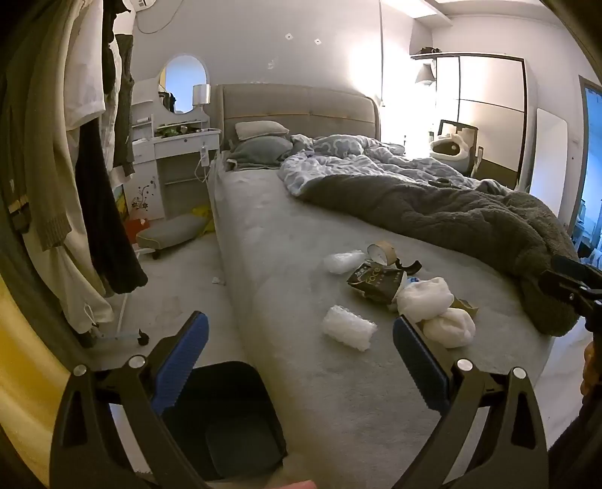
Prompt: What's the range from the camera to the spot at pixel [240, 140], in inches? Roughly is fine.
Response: Approx. 53 inches.

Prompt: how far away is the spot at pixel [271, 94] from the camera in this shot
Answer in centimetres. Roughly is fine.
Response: Approx. 154 centimetres.

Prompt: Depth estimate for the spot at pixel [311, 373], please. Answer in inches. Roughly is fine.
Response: Approx. 9 inches.

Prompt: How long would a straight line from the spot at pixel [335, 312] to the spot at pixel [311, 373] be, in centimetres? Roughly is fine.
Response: Approx. 8 centimetres.

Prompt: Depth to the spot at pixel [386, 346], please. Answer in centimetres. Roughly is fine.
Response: Approx. 24 centimetres.

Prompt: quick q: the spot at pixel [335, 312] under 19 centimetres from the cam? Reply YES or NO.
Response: NO.

